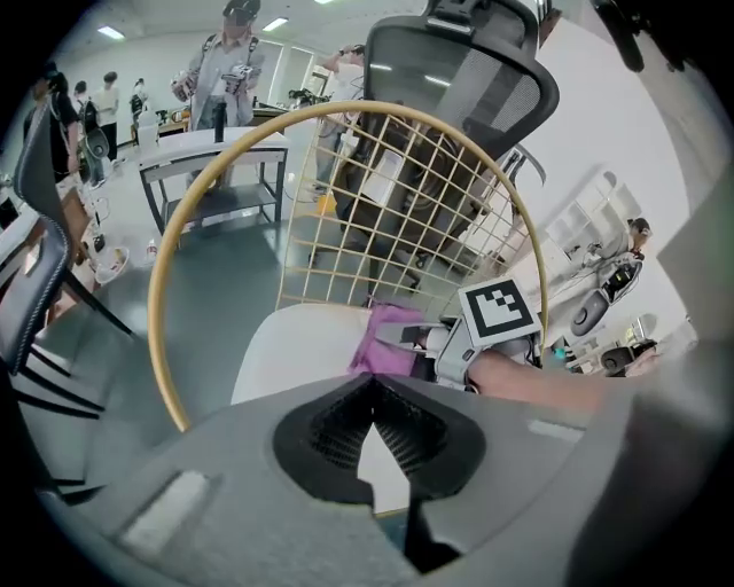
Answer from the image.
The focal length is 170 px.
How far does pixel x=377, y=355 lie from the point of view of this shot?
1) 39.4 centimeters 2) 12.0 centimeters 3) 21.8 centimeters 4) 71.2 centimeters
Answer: 3) 21.8 centimeters
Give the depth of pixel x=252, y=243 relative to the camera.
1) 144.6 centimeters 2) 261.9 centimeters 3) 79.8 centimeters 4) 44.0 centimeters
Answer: 3) 79.8 centimeters
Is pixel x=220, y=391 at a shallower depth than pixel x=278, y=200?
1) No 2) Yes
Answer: 2) Yes
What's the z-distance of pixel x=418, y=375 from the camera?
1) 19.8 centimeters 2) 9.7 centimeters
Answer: 1) 19.8 centimeters
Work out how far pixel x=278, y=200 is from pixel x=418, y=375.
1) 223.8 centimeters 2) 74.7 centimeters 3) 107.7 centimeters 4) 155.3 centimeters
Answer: 3) 107.7 centimeters
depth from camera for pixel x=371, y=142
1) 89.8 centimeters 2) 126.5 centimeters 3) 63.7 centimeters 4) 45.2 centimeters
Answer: 4) 45.2 centimeters
